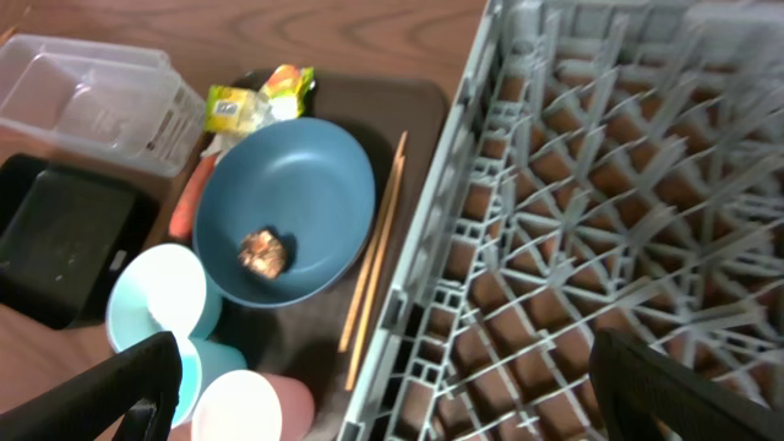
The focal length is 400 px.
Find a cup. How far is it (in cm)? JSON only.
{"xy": [254, 406], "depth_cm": 30.6}
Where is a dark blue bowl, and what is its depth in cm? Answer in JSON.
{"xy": [289, 185], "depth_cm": 46.1}
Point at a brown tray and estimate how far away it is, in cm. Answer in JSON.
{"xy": [287, 337], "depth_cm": 40.3}
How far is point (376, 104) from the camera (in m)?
0.469
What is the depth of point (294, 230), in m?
0.441
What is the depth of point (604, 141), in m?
0.372
